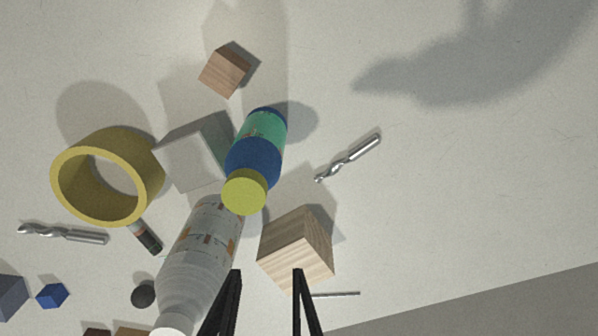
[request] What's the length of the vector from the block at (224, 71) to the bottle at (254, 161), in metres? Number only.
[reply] 0.093
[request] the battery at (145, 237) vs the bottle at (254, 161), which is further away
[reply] battery
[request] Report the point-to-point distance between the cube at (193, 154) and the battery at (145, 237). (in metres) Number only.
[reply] 0.160
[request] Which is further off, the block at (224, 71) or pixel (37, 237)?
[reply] pixel (37, 237)
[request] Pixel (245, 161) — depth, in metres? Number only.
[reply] 0.233
